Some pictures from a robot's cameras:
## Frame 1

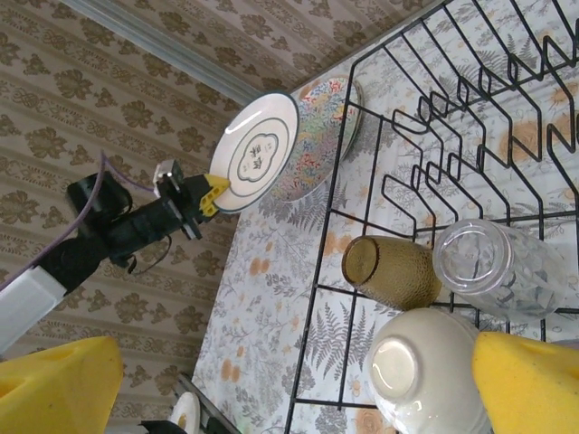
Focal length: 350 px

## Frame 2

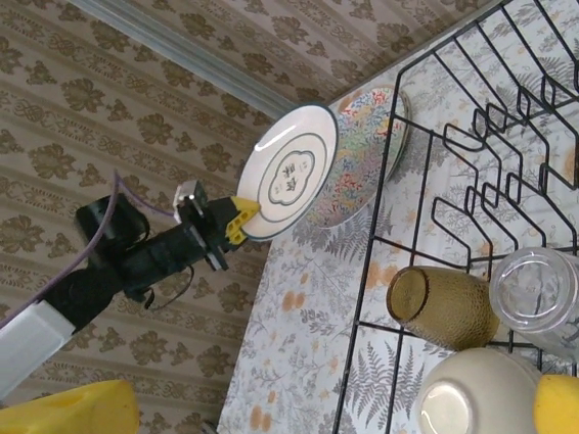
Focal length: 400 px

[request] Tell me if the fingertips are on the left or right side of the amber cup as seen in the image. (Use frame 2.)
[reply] left
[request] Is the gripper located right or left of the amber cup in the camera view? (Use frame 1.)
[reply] left
